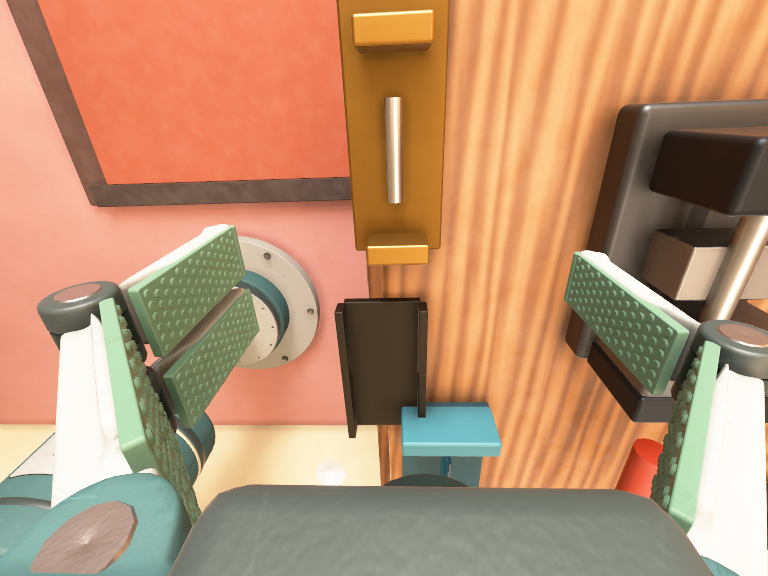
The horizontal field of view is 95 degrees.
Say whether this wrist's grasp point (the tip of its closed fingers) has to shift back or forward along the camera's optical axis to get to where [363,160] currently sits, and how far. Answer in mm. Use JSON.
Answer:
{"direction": "forward", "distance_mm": 155}

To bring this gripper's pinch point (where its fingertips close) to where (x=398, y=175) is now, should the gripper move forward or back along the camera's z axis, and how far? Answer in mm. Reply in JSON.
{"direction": "forward", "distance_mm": 146}

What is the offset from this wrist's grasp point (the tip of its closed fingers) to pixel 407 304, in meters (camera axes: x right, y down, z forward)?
(0.017, 0.023, 0.232)

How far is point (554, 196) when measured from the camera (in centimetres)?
35.7

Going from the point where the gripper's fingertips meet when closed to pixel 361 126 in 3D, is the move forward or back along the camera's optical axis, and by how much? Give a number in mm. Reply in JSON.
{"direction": "forward", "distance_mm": 142}

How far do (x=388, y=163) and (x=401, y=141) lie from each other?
0.022 metres

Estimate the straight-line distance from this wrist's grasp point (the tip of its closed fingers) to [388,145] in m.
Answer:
0.183

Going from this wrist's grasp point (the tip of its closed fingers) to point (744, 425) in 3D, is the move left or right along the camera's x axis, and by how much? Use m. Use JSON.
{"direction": "right", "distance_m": 0.074}

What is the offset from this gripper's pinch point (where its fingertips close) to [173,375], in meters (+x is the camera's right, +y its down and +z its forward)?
(-0.084, 0.034, -0.052)

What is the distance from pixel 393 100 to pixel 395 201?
0.084m

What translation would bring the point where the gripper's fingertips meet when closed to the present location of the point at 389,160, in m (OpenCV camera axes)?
(-0.005, -0.111, 0.141)

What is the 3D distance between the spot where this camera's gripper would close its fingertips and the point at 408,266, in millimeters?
224

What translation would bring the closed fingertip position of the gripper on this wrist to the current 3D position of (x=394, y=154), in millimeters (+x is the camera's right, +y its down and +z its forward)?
(-1, -115, 137)

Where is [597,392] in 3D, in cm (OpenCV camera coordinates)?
(28.6, 14.0, 47.0)

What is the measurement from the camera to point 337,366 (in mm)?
1484

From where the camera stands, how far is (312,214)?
1.192 m

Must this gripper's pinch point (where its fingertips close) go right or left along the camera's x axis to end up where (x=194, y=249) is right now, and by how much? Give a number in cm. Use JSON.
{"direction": "left", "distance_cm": 8.5}

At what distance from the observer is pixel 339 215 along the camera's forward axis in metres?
1.190

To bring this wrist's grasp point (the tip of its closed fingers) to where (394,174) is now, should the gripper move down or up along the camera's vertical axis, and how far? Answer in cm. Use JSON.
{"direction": "up", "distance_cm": 10.0}

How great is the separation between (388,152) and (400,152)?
0.011 meters
